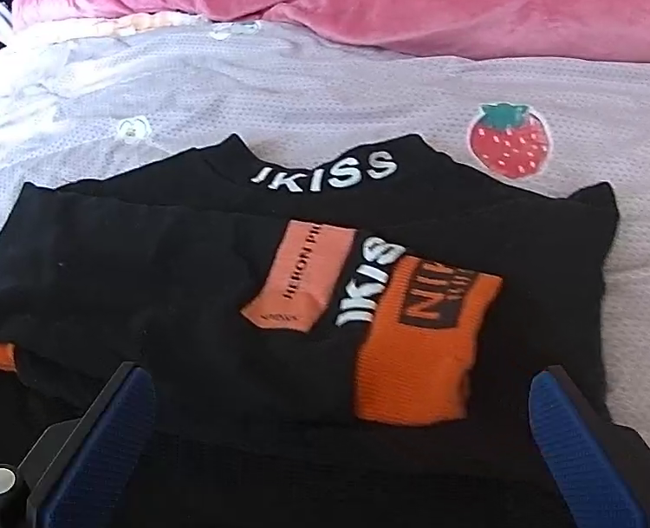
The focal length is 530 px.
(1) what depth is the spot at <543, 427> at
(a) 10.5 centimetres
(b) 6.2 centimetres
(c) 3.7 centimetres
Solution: (a) 10.5 centimetres
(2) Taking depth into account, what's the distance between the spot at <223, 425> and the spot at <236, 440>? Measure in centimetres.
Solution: 1.0 centimetres
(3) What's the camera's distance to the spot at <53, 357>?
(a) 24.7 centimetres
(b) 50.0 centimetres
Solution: (a) 24.7 centimetres
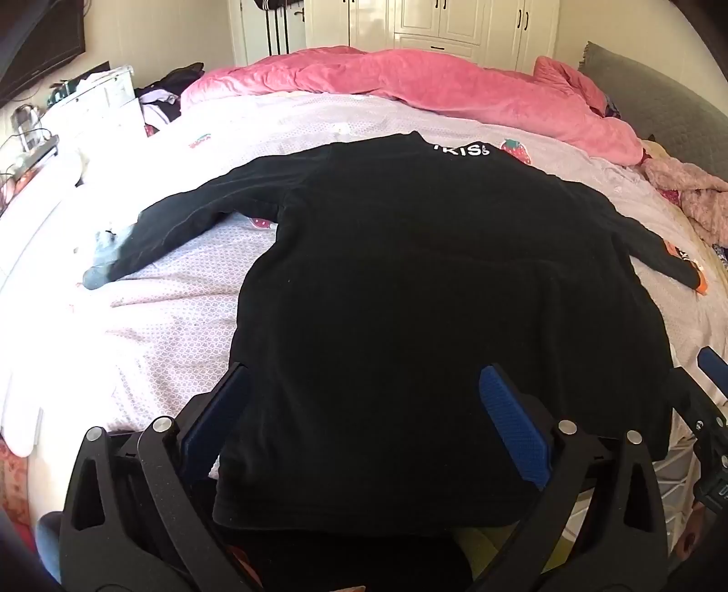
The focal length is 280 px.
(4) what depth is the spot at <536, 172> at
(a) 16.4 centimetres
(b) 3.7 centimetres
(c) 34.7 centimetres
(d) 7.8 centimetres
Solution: (c) 34.7 centimetres
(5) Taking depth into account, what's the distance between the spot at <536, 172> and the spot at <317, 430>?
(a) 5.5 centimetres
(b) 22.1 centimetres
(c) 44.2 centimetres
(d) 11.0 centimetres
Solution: (c) 44.2 centimetres
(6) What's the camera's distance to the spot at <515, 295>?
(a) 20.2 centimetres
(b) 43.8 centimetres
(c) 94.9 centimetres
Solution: (a) 20.2 centimetres
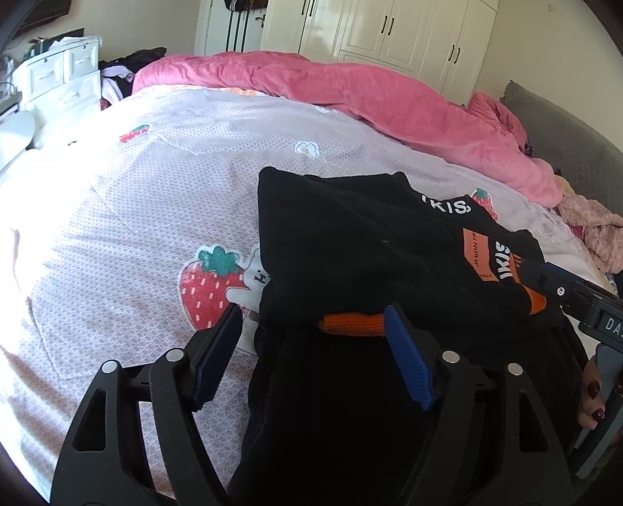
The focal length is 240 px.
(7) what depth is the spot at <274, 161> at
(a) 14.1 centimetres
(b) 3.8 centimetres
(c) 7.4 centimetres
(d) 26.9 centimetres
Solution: (d) 26.9 centimetres
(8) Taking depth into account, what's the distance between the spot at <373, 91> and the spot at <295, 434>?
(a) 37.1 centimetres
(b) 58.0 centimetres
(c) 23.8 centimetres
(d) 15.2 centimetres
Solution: (b) 58.0 centimetres
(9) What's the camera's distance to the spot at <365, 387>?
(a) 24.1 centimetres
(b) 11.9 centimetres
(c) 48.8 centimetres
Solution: (b) 11.9 centimetres
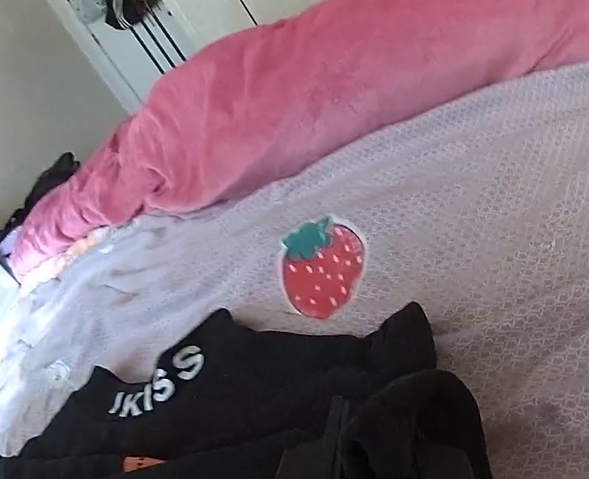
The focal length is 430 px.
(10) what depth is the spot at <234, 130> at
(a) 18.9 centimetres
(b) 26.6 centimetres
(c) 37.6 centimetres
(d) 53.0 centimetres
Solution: (c) 37.6 centimetres
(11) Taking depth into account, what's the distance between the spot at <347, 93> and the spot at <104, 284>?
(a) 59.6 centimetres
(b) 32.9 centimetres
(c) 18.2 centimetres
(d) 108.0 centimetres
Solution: (b) 32.9 centimetres
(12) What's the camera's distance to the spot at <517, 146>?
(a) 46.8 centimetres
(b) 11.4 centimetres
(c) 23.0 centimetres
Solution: (c) 23.0 centimetres
